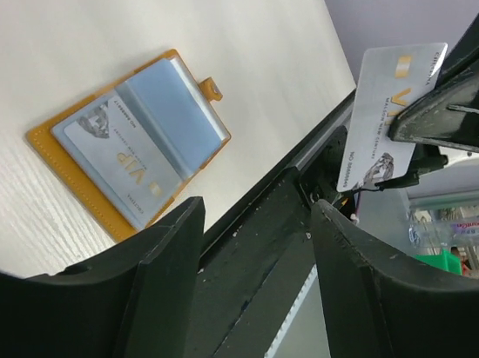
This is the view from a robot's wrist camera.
how wide would u say the card holder at (160, 94) is 4.1 inches
How much distance lies between the white credit card at (397, 75) and the card holder at (160, 94), point to point? 7.5 inches
what depth is the white credit card at (397, 75) at 6.8 inches
